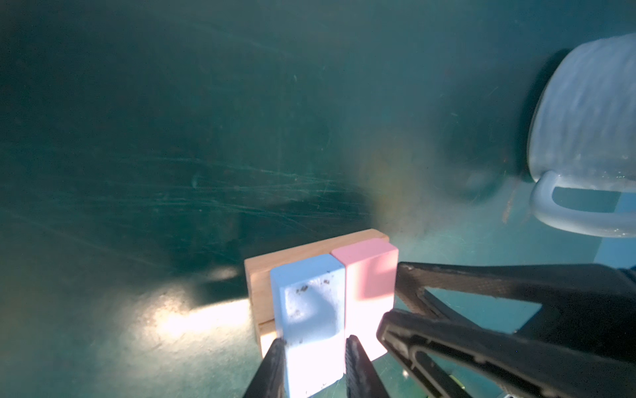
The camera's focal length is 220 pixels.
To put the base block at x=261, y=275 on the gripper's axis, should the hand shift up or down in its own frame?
up
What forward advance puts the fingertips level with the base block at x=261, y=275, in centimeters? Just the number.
1.2
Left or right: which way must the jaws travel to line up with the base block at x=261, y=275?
left
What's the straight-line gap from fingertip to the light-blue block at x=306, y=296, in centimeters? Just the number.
2.3
